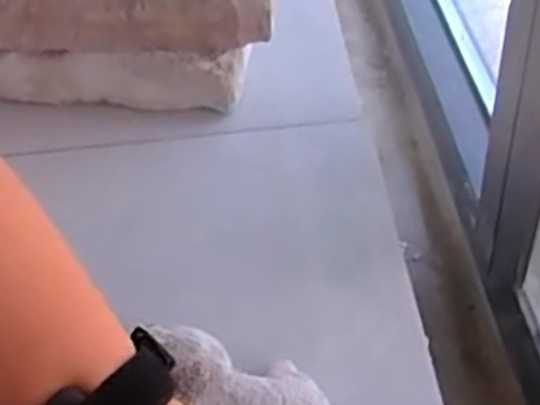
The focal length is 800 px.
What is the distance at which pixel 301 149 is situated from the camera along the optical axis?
66.5 cm

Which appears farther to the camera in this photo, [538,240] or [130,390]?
[538,240]

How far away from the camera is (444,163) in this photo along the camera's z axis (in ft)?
2.681

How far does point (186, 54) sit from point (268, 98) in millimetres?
93

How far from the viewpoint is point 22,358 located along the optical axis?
288mm

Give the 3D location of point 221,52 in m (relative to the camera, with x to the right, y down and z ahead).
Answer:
(-0.039, -0.122, 0.652)

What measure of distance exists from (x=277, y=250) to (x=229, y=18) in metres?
0.188

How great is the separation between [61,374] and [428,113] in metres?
0.645

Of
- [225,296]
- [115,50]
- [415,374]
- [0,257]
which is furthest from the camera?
[115,50]

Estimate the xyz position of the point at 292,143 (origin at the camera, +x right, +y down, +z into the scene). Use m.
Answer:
(0.019, -0.049, 0.669)

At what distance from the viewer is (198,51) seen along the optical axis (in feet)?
2.129

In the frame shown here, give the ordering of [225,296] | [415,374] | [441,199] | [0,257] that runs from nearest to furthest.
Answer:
[0,257], [415,374], [225,296], [441,199]

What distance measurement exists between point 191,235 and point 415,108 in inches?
15.10

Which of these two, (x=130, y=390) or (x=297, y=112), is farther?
(x=297, y=112)

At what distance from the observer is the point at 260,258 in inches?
23.82

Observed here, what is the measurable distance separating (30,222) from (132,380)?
2.68 inches

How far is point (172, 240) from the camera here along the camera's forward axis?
0.621m

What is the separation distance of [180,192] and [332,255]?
13.9 centimetres

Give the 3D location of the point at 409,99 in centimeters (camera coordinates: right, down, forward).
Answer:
(16.3, -12.0, 92.4)

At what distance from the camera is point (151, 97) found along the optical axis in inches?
26.65

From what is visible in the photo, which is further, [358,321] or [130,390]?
[358,321]

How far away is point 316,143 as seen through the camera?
66.6 cm

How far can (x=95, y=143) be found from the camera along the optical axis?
681mm
